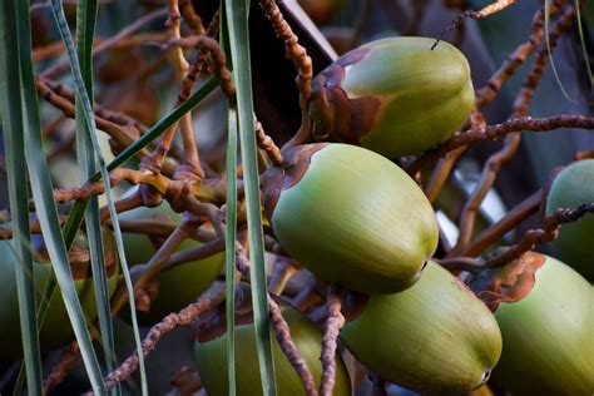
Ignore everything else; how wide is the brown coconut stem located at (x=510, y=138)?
0.02 meters
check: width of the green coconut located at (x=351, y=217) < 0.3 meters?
Yes
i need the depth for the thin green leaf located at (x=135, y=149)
1.83 meters
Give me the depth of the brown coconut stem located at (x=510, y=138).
2.61 meters
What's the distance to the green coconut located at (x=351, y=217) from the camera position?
1.97 meters
